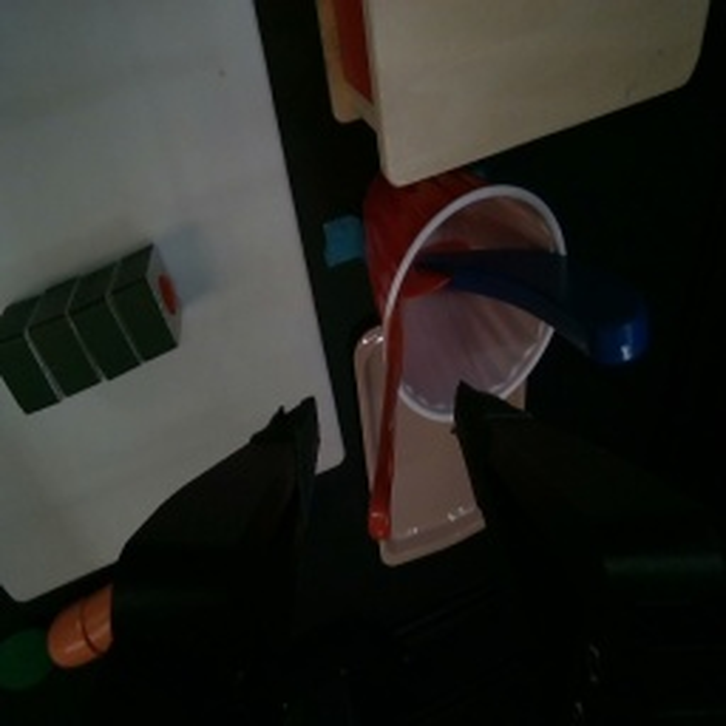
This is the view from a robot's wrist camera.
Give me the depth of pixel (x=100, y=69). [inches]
8.2
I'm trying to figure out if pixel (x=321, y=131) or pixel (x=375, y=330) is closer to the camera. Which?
pixel (x=321, y=131)
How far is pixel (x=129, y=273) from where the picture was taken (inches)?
9.1
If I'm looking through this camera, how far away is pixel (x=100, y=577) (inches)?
13.5
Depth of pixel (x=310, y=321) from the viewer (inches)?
11.8
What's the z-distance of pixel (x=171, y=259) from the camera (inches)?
10.1
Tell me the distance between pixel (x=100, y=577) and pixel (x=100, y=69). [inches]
10.9
